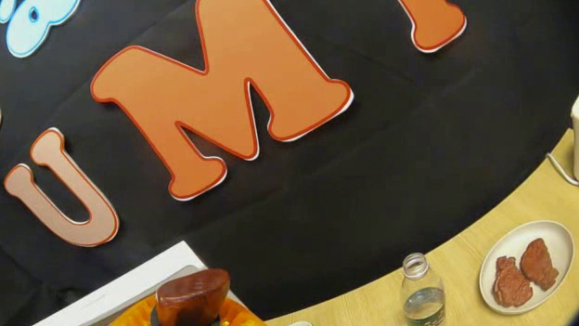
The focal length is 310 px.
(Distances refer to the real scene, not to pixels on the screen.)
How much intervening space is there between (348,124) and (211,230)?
342 millimetres

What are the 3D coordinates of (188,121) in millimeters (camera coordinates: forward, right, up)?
(471, -165, 80)

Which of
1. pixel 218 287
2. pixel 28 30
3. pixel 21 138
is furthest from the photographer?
pixel 21 138

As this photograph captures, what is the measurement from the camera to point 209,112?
47.0cm

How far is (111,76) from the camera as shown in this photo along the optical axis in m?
0.43

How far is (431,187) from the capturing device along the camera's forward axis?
56.2 centimetres

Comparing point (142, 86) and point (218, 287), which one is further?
point (142, 86)

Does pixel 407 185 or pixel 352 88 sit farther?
pixel 407 185

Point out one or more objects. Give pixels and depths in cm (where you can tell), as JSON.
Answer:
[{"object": "water bottle", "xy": [423, 298]}, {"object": "spoon handle", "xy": [192, 298], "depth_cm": 9.7}]

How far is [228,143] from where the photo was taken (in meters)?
0.49

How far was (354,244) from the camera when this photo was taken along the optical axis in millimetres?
591

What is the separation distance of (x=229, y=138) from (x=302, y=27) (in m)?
0.24

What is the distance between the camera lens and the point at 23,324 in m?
0.45

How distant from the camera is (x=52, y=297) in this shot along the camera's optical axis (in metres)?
0.60

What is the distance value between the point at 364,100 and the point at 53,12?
2.026ft

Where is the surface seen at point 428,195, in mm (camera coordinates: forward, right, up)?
(568, 296, -72)

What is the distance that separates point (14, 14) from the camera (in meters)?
0.35

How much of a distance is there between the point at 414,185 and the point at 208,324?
536 mm
